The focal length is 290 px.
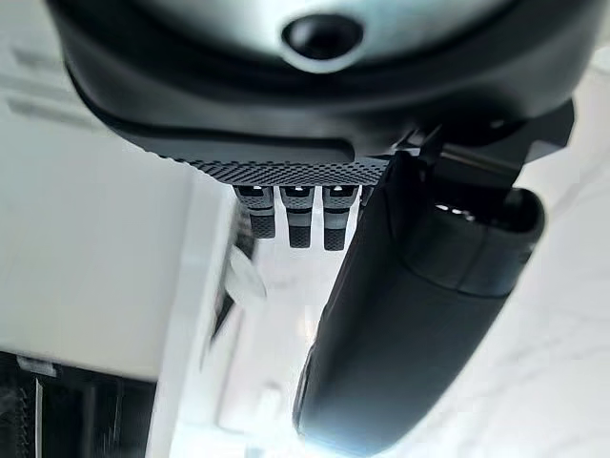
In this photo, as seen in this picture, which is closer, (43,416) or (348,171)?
(348,171)

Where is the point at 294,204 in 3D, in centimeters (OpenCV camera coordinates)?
(-1.4, -2.0, 15.7)

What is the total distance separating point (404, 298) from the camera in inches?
2.35

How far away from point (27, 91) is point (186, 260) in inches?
11.67

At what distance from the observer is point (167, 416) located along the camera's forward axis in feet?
1.561

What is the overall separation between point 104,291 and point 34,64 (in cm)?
31.8

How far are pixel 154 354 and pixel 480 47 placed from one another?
0.569 m

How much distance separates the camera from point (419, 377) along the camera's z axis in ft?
0.227

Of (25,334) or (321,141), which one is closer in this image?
(321,141)

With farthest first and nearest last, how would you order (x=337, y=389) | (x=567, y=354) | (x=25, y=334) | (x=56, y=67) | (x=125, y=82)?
(x=567, y=354) → (x=25, y=334) → (x=56, y=67) → (x=337, y=389) → (x=125, y=82)

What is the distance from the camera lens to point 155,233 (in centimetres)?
42.6

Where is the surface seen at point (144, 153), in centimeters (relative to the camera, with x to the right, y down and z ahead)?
(-24.0, -12.2, 39.5)

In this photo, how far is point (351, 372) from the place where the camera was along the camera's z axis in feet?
0.240

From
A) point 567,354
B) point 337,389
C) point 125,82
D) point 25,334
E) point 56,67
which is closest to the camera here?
point 125,82

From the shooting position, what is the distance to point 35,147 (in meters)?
0.387

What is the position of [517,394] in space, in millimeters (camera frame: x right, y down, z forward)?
(706, 543, 1027)

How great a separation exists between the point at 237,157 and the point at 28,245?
54.4 centimetres

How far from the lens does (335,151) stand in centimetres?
6.4

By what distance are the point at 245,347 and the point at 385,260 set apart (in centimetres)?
109.8

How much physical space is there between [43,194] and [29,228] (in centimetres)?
6.0

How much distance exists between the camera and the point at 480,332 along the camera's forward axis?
2.52 inches

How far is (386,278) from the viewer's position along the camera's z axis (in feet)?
0.198

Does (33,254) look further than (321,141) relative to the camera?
Yes
